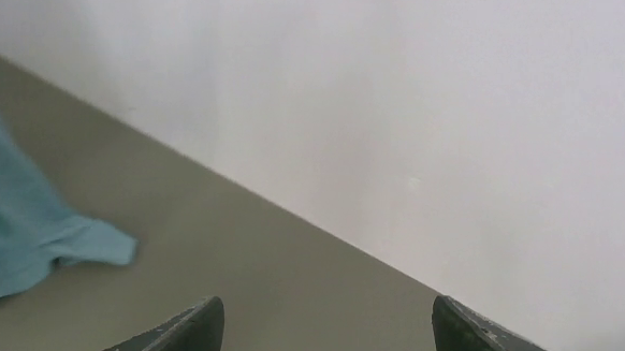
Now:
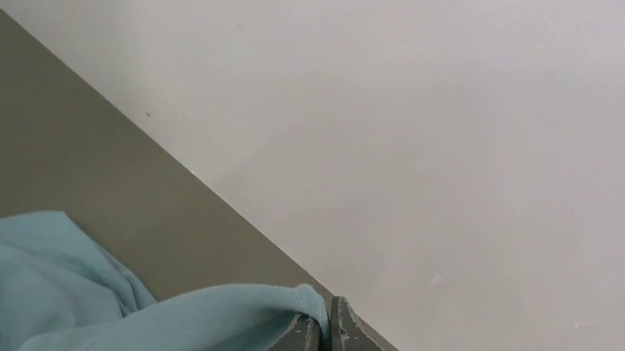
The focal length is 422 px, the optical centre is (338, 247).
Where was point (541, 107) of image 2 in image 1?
out of view
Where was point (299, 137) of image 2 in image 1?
[253, 82]
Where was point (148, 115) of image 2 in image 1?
[133, 110]
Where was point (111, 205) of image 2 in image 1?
[113, 190]
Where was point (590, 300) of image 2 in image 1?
[550, 151]
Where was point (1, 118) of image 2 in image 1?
[12, 138]
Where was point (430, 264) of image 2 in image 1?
[400, 169]
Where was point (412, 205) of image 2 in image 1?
[365, 112]
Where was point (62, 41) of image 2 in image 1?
[51, 66]
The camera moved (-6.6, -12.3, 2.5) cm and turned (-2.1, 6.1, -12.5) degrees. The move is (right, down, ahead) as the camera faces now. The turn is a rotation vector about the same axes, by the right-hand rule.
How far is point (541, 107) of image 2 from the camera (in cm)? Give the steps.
Match in image 1: out of view, so can't triangulate
Depth by eye ≈ 33.4 cm
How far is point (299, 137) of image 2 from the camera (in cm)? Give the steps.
Match in image 1: (253, 82)
Lens distortion: small
Without the rotation = (253, 82) rotated by (2.1, -6.1, 12.5) degrees = (245, 40)
Disparity in y = 40 - 137 = -97 px
Pixels from centre = 40 - 247 = -207 px
Depth = (focal length · move down - pixels from centre · move ahead) / disparity = (422 · (-12.3) - (-207) · 2.5) / (-97) = (-5190.6 - (-517.5)) / (-97) = -4673.1 / (-97) = 48.2 cm
